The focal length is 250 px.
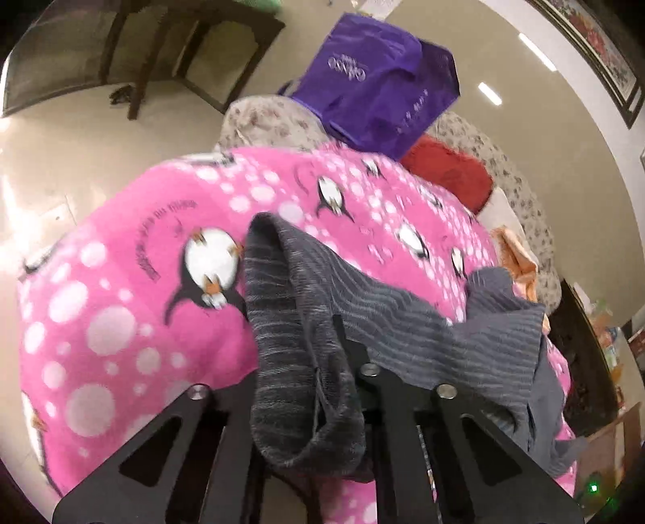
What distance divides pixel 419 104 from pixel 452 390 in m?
0.60

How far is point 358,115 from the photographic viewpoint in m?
0.45

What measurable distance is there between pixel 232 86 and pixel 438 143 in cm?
132.2

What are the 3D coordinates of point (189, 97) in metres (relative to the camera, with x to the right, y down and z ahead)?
(-0.919, -1.175, 1.288)

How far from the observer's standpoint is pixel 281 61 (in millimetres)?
1052

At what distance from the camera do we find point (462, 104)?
0.83m

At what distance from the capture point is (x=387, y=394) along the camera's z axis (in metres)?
0.07

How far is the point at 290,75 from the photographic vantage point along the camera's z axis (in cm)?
105.6

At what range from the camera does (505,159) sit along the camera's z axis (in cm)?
77.3

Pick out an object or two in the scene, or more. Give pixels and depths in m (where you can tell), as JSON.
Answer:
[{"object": "blanket", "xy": [121, 322]}, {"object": "purple bag", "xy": [375, 81], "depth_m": 0.398}]

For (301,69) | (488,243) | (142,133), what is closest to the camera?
(488,243)

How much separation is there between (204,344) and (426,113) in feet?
2.14

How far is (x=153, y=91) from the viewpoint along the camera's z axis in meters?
1.11

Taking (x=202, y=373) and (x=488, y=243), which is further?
(x=488, y=243)

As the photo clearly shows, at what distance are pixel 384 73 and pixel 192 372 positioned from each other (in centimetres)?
54.9

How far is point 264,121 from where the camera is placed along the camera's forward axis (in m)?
0.43

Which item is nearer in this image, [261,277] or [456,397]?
[456,397]

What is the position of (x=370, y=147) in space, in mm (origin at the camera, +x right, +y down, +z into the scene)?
(110, -252, 492)
